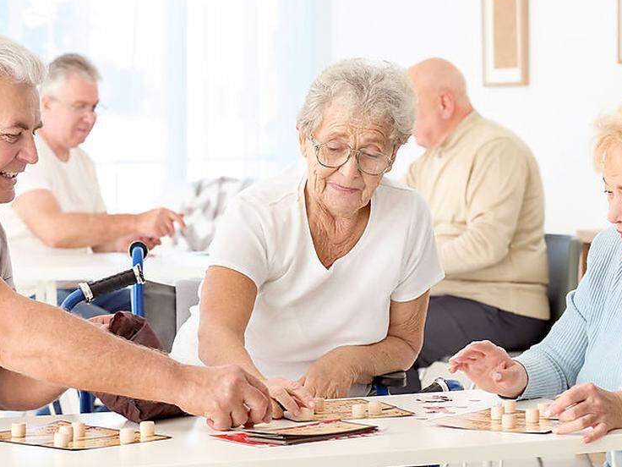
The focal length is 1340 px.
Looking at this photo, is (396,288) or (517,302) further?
(517,302)

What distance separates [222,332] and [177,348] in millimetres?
287

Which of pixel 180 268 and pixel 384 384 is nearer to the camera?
pixel 384 384

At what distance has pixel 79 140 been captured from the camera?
15.4ft

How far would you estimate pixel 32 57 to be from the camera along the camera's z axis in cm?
221

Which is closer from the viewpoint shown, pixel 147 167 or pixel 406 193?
pixel 406 193

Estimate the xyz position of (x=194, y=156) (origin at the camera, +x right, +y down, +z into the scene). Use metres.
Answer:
(-0.61, -0.40, 7.00)

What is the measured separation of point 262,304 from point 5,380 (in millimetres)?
545

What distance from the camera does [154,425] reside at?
197cm

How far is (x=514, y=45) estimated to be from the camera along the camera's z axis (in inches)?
236

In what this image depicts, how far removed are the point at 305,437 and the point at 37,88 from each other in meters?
0.78

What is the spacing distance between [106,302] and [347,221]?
213 centimetres

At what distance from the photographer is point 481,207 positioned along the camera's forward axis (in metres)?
4.50

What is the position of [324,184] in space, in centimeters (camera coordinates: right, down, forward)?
(3, -10, 262)

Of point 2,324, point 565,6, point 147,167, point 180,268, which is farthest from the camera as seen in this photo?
point 147,167

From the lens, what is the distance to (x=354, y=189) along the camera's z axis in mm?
2599

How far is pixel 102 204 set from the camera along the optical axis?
497cm

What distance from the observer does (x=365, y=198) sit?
2.63 meters

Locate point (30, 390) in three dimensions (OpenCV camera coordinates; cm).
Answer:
(-49, 28, 236)

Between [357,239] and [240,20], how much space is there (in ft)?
14.9

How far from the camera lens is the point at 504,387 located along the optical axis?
7.73ft

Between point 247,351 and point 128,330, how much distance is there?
412 millimetres

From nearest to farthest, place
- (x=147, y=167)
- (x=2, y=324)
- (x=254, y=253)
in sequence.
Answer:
(x=2, y=324)
(x=254, y=253)
(x=147, y=167)
